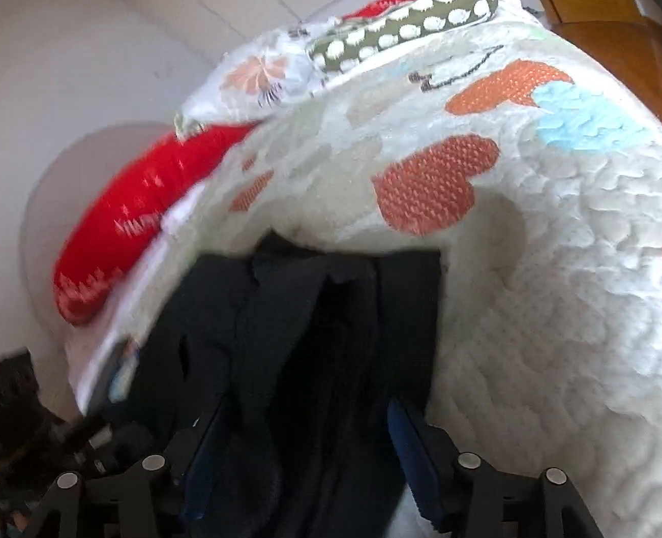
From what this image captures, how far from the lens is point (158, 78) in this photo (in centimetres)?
166.6

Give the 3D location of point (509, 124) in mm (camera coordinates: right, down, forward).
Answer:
(119, -101, 170)

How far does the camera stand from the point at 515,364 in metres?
0.098

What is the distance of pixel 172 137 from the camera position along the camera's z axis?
0.759m

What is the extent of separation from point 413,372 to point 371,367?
0.056 ft

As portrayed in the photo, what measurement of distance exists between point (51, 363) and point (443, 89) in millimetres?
1826

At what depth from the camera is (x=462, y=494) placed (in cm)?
5.9

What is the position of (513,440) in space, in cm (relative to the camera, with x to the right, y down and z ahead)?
(6.4, 5.4, 8.1)

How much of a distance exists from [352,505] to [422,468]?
44 millimetres

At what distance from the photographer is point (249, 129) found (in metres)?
0.766

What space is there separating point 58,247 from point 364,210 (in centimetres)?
171.7

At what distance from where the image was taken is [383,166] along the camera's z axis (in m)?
0.234

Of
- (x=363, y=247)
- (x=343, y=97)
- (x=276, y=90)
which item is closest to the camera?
(x=363, y=247)

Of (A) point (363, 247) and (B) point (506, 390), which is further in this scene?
(A) point (363, 247)

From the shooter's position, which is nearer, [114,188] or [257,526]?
[257,526]

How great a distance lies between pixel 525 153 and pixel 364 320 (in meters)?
0.139

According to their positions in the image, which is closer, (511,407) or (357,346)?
(511,407)

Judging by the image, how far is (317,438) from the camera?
0.370ft

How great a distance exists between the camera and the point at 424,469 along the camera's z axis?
2.76 inches

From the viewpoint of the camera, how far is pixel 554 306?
0.329 feet

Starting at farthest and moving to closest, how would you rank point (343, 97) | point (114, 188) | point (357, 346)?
point (114, 188) → point (343, 97) → point (357, 346)

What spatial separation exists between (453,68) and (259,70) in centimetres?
56.1

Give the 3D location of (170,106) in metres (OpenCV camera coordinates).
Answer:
(-1.044, -1.169, 1.740)
